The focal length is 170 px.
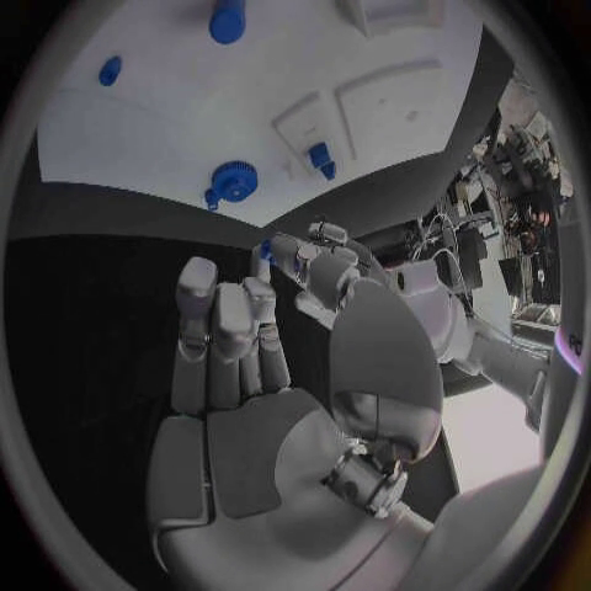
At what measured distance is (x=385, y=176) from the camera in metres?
0.249

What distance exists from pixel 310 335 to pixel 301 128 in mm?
1275

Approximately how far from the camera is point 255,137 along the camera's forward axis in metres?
0.146

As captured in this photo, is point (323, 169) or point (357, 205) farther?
point (357, 205)

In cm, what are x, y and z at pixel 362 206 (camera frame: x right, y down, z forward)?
(17.6, -17.3, 36.7)

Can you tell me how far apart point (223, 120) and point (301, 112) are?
2.90 inches

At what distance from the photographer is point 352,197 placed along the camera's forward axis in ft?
1.053

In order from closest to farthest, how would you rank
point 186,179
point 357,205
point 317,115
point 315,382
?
point 317,115 → point 186,179 → point 357,205 → point 315,382

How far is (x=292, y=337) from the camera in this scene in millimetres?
1110

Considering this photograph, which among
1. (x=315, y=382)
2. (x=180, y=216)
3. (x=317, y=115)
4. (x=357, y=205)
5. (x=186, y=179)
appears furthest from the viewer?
(x=315, y=382)

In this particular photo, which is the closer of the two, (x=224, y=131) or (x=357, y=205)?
(x=224, y=131)

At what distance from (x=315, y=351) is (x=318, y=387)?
0.818ft

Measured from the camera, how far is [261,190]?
0.240 m

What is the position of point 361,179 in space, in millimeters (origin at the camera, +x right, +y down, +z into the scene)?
(126, -165, 256)

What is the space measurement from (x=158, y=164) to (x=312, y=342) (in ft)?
4.359

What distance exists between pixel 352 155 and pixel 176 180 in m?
0.238

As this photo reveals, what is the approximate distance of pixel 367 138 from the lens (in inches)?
6.35

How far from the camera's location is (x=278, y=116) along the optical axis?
12.8 centimetres

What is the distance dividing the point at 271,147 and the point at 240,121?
4.9cm

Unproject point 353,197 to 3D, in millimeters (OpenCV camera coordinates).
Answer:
(136, -167, 322)

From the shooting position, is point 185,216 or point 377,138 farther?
point 185,216

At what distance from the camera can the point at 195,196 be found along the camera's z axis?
202 millimetres

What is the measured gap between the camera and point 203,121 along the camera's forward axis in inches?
4.27
